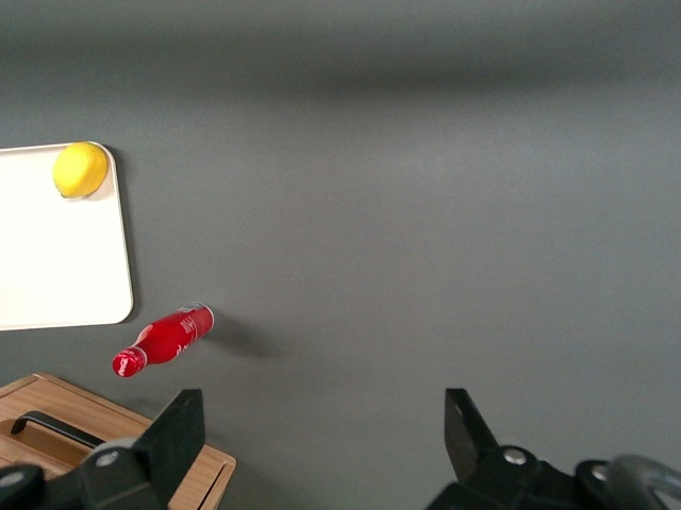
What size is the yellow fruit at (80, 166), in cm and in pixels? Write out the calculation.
True span ≈ 7.4 cm
Opposite edges: (80, 141), (80, 196)
Span in the image = 196 − 141 = 55 px
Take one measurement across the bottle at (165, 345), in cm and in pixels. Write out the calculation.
True span ≈ 4.9 cm
Opposite edges: (151, 324), (173, 357)
Span in the image = √((173 − 151)² + (357 − 324)²) = 40 px
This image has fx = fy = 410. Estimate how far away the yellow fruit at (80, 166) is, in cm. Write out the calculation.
Distance from the camera = focal length × true span ÷ span in the image = 410 × 7.4 ÷ 55 = 55.2 cm
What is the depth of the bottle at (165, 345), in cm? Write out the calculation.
Distance from the camera = focal length × true span ÷ span in the image = 410 × 4.9 ÷ 40 = 50.2 cm
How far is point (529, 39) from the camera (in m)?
0.554
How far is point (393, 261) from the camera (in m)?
0.594
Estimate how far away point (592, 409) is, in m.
0.605
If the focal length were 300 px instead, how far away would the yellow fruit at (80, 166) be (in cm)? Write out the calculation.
Distance from the camera = focal length × true span ÷ span in the image = 300 × 7.4 ÷ 55 = 40.4 cm
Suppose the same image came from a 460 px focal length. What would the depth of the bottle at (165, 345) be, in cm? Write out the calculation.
Distance from the camera = focal length × true span ÷ span in the image = 460 × 4.9 ÷ 40 = 56.4 cm
